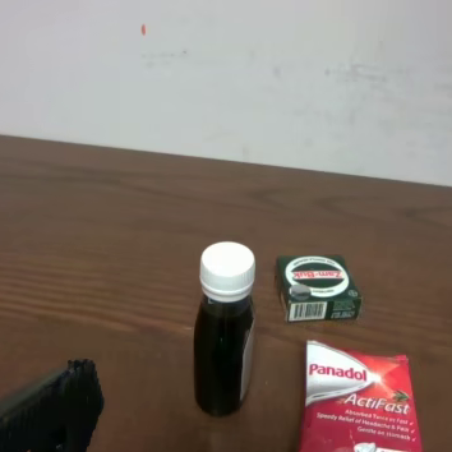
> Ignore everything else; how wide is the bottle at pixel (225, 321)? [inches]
Maybe 1.3 inches.
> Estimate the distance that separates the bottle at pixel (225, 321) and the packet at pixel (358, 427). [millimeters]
Best guess: 96 millimeters.
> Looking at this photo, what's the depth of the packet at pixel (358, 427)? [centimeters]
Its depth is about 23.3 centimeters.
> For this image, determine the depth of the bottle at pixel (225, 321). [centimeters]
Close to 22.8 centimeters.
